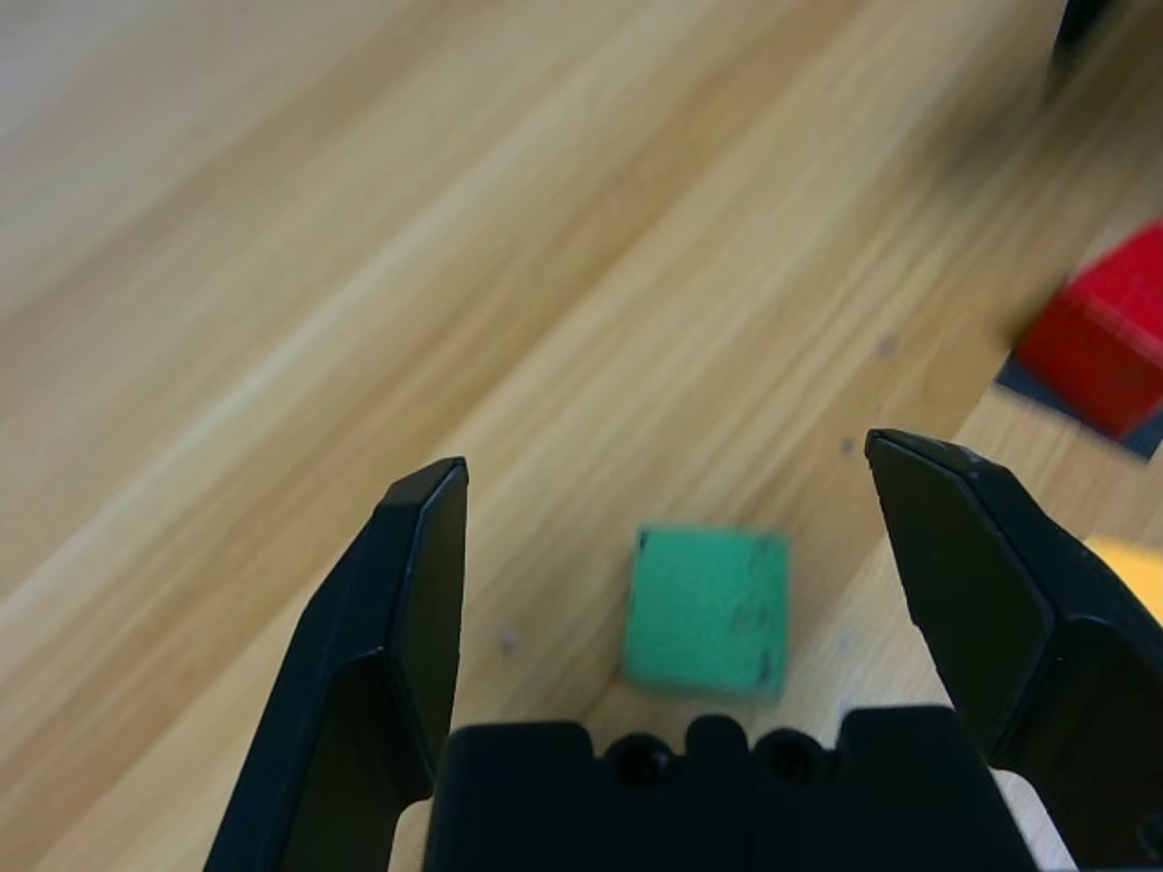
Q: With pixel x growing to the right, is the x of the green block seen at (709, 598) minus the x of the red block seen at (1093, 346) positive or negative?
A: negative
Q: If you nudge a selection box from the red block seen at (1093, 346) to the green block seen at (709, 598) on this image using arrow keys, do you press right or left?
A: left
